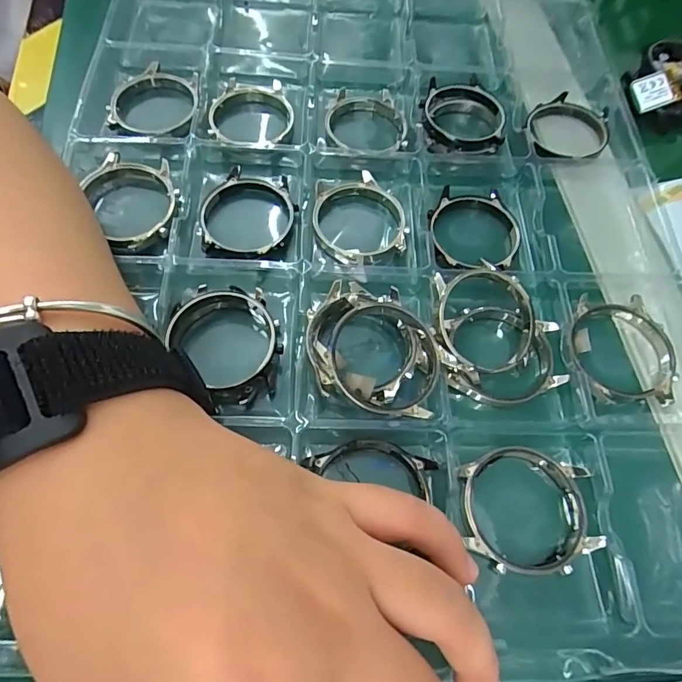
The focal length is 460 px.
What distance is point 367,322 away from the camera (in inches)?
8.71

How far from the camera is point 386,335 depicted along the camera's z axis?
0.739 ft

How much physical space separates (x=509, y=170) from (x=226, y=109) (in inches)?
6.45

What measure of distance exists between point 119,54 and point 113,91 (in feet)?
0.099

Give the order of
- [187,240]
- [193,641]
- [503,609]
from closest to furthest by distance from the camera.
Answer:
1. [193,641]
2. [503,609]
3. [187,240]

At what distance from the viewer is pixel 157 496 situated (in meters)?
0.112

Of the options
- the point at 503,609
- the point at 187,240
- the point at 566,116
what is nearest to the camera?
the point at 503,609

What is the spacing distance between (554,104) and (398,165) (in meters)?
0.109

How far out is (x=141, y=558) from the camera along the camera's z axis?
10.3 centimetres

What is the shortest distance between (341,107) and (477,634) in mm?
261

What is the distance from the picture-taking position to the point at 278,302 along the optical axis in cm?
21.6

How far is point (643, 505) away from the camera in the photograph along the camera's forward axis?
0.186 meters

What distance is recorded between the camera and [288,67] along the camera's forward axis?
27.3cm

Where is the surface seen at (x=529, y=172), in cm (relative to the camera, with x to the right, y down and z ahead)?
(10.3, -9.2, 25.2)

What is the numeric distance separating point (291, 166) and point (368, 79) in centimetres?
8.1

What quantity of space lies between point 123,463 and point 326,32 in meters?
0.315

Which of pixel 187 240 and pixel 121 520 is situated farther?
pixel 187 240

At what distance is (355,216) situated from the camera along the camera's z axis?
9.51 inches

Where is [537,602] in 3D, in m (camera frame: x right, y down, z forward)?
(0.073, 0.097, 0.170)

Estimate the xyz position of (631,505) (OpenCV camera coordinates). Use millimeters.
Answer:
(117, 66, 184)

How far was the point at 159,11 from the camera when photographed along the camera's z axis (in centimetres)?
30.4

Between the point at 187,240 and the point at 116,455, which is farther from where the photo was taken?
the point at 187,240
